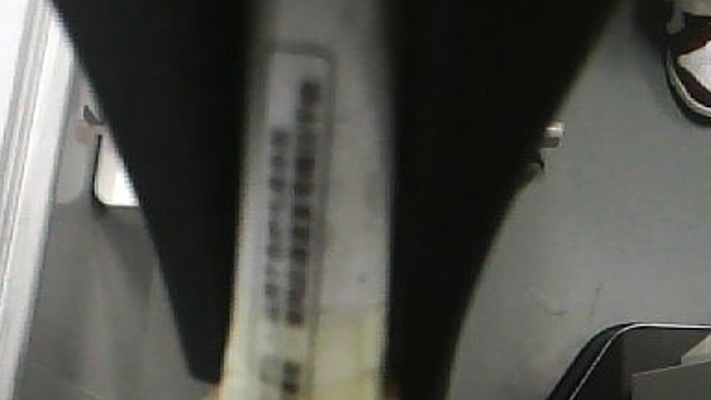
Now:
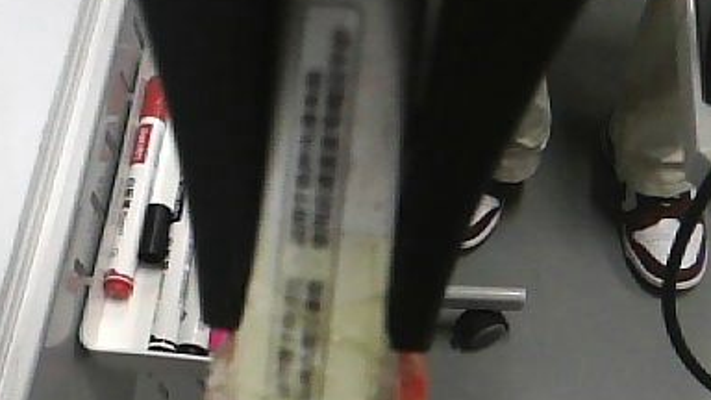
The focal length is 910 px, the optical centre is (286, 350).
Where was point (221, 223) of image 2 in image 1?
moved
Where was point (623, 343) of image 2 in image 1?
[664, 177]
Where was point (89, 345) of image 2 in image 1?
[105, 199]
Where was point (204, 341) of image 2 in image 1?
hidden
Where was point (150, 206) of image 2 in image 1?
hidden
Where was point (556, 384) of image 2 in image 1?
[592, 223]
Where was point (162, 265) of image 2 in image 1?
hidden
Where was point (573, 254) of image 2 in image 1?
[613, 83]
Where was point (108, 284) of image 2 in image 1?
hidden
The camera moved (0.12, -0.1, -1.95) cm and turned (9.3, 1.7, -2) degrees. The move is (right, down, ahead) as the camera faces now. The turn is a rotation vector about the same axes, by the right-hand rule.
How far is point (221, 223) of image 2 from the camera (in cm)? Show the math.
Same point in image 1: it moved, so can't triangulate
Depth ≈ 9.5 cm
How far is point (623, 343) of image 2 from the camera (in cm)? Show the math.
Same point in image 1: (664, 177)
Lens distortion: small
Without the rotation = (664, 177) rotated by (-9.3, -1.7, 2) degrees = (630, 340)
Parallax in x = 630 − 623 = 7 px, too small to triangulate
Depth ≈ 125.4 cm
